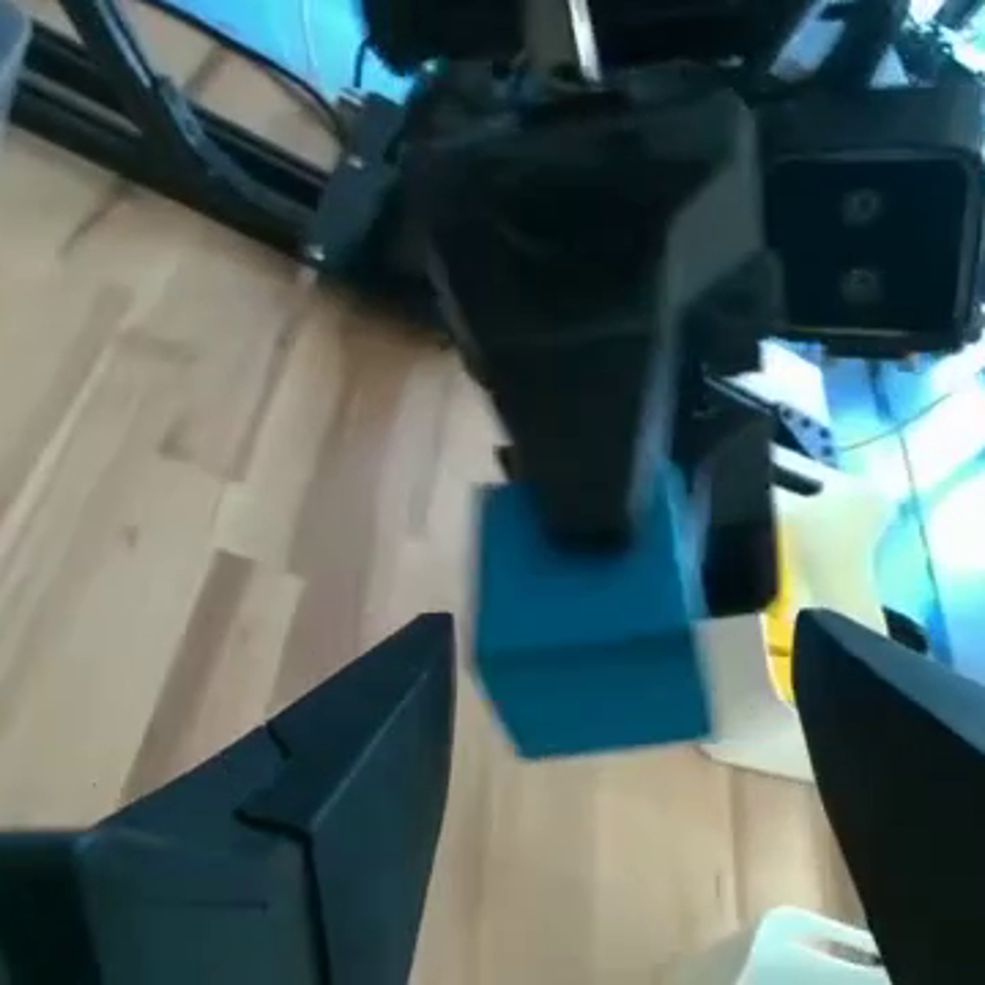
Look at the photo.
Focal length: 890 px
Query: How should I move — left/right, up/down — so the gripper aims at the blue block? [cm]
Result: The move is 0.7 cm to the left and 0.2 cm down.
